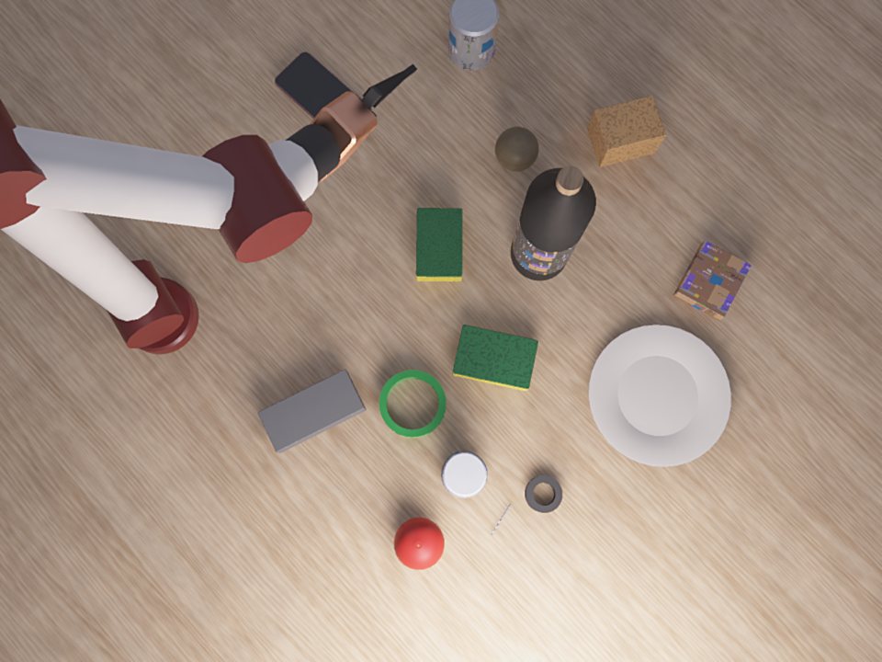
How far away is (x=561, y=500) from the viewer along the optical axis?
3.859ft

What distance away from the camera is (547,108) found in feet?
4.28

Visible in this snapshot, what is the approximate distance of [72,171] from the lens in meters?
0.70

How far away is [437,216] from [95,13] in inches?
25.80

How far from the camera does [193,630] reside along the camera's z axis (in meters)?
1.16

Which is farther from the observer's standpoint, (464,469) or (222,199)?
(464,469)

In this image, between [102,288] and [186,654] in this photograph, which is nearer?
[102,288]

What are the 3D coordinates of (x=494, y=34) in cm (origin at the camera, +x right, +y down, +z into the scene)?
(8.0, -44.3, 124.1)

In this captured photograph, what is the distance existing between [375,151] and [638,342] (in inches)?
19.61

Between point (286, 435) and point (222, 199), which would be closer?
point (222, 199)

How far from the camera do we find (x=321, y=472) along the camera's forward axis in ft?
3.94

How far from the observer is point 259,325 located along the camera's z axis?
124.2 cm

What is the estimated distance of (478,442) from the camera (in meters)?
1.21

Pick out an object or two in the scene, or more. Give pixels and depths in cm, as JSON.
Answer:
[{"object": "box", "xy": [712, 280], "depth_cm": 122.9}, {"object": "bottle", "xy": [551, 222], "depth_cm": 101.2}]

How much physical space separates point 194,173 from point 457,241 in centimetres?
54.1

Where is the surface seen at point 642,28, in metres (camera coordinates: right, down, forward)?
(0.323, -0.484, 1.331)

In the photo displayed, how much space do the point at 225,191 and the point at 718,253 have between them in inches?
30.46

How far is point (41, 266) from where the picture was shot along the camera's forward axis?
125.9cm
